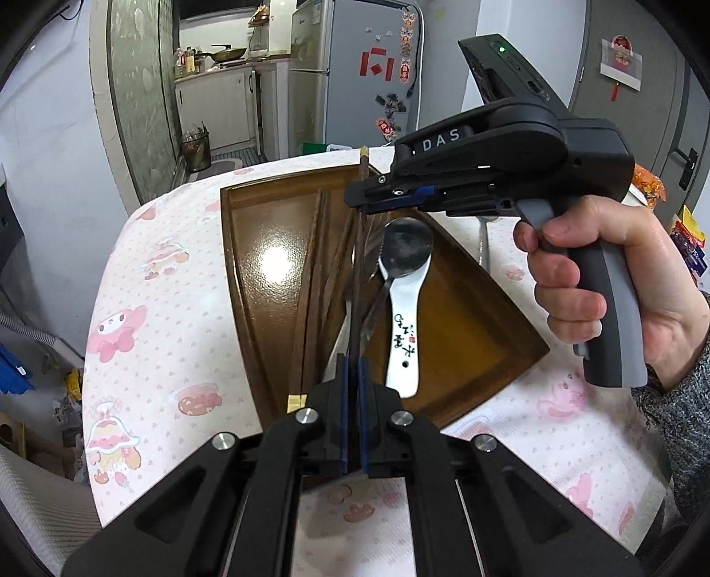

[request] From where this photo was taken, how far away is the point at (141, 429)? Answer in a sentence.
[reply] Seen from the camera, the point at (141, 429) lies at a depth of 117 millimetres.
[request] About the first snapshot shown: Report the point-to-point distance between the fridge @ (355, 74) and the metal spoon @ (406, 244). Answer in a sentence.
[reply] The fridge @ (355, 74) and the metal spoon @ (406, 244) are 896 millimetres apart.
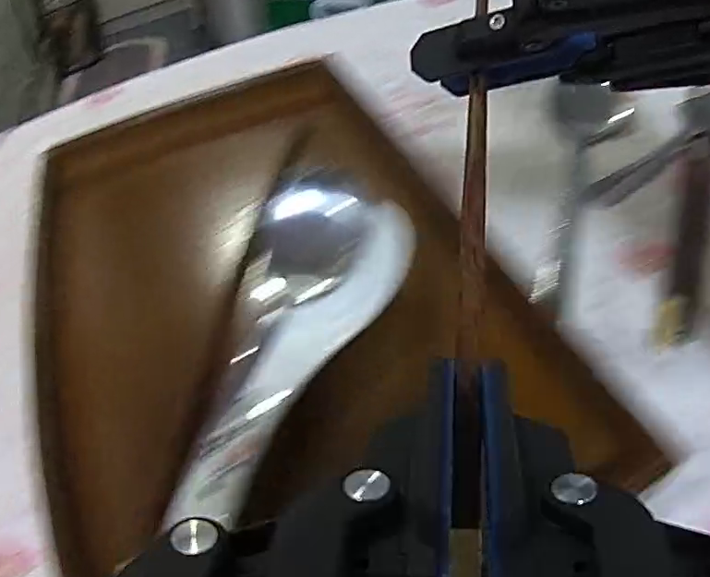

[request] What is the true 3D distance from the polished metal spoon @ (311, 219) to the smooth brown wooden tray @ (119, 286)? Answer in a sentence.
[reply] The Euclidean distance from the polished metal spoon @ (311, 219) to the smooth brown wooden tray @ (119, 286) measures 92 millimetres.
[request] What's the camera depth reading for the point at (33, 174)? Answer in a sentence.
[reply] By my estimate, the point at (33, 174) is 316 millimetres from the camera.
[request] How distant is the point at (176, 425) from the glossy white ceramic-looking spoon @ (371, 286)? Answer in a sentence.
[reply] Measured point to point, the glossy white ceramic-looking spoon @ (371, 286) and the point at (176, 425) are 83 millimetres apart.
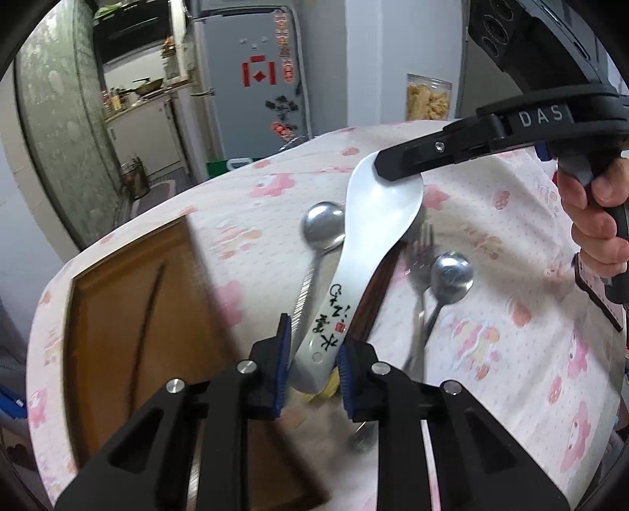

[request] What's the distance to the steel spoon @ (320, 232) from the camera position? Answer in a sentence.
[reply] The z-distance from the camera to the steel spoon @ (320, 232) is 225 millimetres.
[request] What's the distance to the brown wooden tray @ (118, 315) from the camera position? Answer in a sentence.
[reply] The brown wooden tray @ (118, 315) appears at a camera distance of 169 millimetres.
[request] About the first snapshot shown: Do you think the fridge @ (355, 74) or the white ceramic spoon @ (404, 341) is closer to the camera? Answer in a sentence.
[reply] Of the white ceramic spoon @ (404, 341) and the fridge @ (355, 74), the one nearer the lens is the white ceramic spoon.
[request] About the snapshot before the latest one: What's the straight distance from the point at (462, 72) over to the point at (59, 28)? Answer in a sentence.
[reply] Taking depth into account, the point at (462, 72) and the point at (59, 28) are 2014 millimetres apart.
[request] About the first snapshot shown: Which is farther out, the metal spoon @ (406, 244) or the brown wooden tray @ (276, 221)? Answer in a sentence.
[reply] Of the two, the metal spoon @ (406, 244) and the brown wooden tray @ (276, 221), the farther is the brown wooden tray.
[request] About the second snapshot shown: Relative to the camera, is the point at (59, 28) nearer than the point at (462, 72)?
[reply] no
